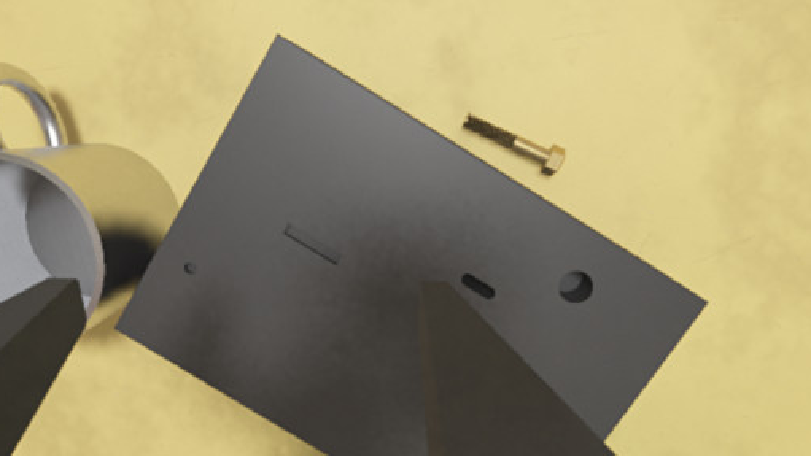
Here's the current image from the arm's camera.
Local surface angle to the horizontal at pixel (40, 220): 0°
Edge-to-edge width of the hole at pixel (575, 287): 13 millimetres
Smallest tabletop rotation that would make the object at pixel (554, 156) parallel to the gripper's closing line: 24°
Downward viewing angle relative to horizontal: 80°
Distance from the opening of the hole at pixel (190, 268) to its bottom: 3 millimetres
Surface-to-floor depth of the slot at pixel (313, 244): 3 millimetres
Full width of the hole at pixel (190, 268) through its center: 5 millimetres
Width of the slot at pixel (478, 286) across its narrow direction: 5 millimetres
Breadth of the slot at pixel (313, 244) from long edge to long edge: 5 millimetres
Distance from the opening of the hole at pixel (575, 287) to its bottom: 18 millimetres
